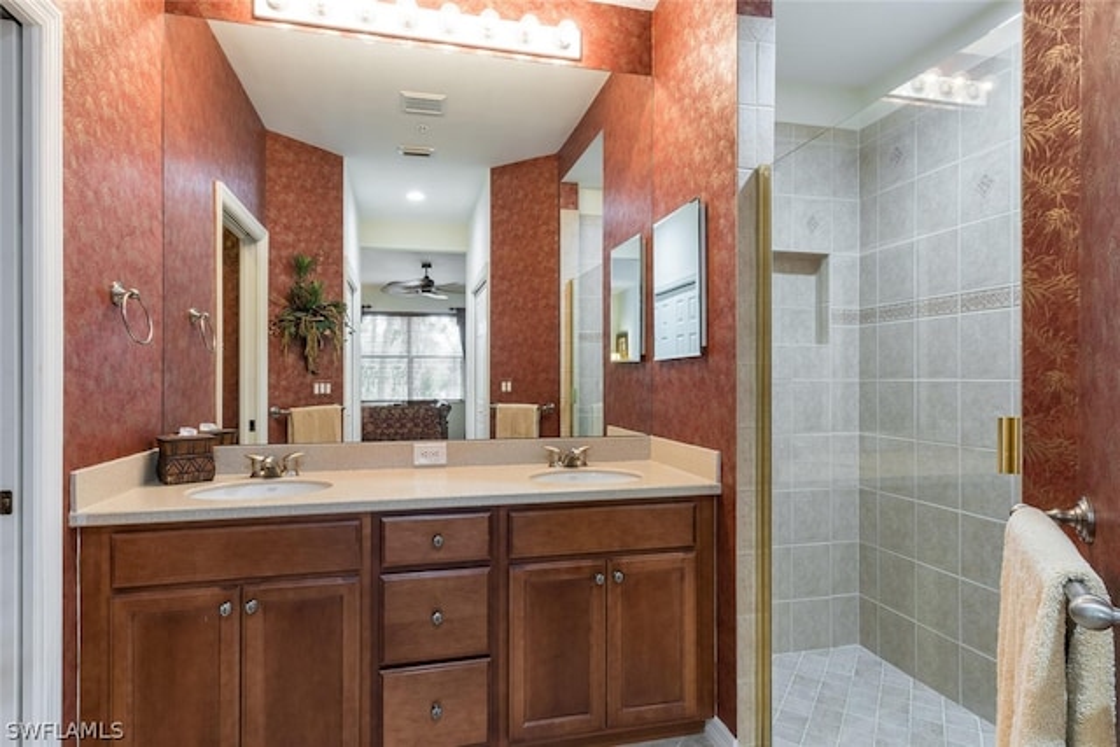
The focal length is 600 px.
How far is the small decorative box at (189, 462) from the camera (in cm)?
199.4
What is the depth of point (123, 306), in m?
1.79
